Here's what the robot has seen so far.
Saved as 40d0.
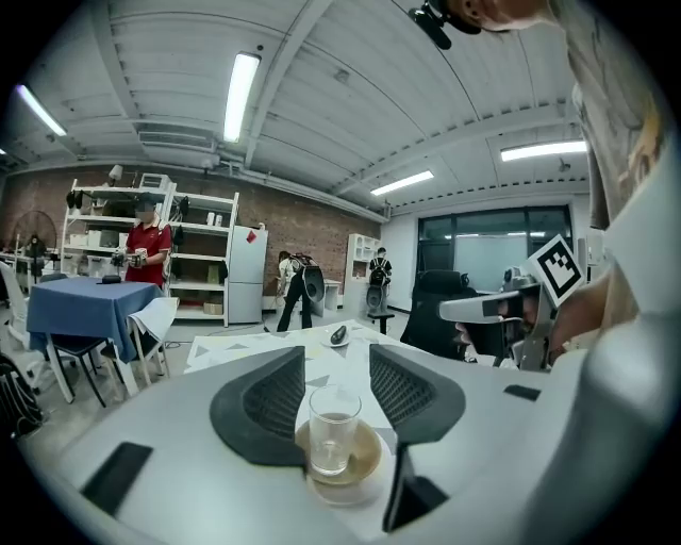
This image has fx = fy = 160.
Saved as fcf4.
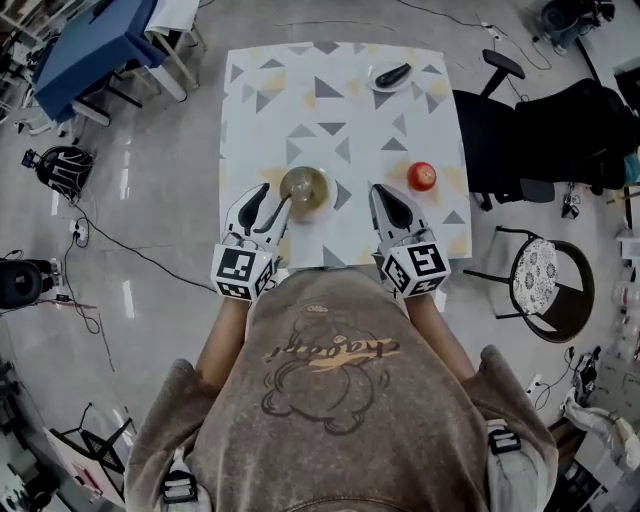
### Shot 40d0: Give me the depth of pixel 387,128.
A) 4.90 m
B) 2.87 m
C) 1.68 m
C

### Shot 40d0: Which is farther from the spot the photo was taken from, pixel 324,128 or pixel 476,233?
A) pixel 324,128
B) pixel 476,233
B

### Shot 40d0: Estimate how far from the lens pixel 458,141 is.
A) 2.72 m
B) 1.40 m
B

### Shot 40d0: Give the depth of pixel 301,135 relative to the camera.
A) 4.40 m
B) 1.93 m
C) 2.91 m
B

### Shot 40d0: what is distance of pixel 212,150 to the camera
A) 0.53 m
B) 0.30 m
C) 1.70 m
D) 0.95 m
C

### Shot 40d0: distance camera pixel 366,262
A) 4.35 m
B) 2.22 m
A

